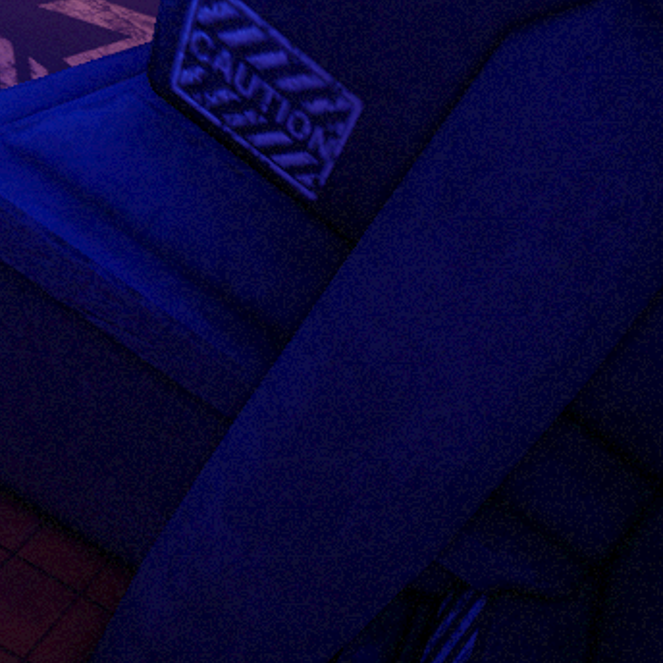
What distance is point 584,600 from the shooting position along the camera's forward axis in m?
3.25

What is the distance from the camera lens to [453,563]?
355cm

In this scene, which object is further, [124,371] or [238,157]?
[124,371]

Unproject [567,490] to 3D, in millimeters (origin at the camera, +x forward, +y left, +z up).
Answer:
(3455, -1429, -959)

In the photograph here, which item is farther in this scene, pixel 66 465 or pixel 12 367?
pixel 66 465

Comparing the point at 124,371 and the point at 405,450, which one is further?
the point at 124,371

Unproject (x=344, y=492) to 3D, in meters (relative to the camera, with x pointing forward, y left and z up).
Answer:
(2.68, -0.06, -0.72)

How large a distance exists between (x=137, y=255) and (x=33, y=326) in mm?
1407

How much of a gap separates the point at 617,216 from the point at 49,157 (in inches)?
113

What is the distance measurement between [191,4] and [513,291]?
6.68 ft

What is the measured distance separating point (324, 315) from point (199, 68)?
4.91ft

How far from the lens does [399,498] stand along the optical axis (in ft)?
8.66

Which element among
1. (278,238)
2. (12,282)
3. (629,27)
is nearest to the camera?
(629,27)

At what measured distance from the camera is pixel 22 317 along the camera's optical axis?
4516mm

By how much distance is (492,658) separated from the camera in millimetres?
3117

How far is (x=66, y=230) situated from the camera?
3.51m

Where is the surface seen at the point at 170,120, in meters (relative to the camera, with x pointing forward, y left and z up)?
(3.61, 0.79, 1.05)

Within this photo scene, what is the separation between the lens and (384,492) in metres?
2.65

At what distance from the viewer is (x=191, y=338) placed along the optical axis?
11.3 ft

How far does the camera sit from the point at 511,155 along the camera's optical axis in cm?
247

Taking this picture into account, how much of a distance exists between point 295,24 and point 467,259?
1.38 meters

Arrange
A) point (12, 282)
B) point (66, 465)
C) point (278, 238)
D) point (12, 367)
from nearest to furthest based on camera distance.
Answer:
point (278, 238)
point (12, 282)
point (12, 367)
point (66, 465)

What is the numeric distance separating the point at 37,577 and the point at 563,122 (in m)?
5.94
